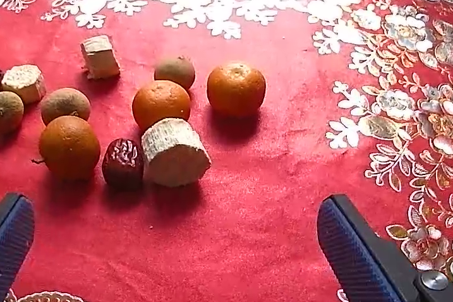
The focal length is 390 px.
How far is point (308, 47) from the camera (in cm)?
27.2
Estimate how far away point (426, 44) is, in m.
0.269
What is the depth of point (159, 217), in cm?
18.6
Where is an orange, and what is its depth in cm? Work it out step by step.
Position in the image: (234, 85)
Edges: (206, 89), (265, 89)
Size in the image = 265 - 206 = 59 px
True size ≈ 3.4 cm
Depth = focal length × true size / size in the image = 390 × 3.4 / 59 = 22.5 cm
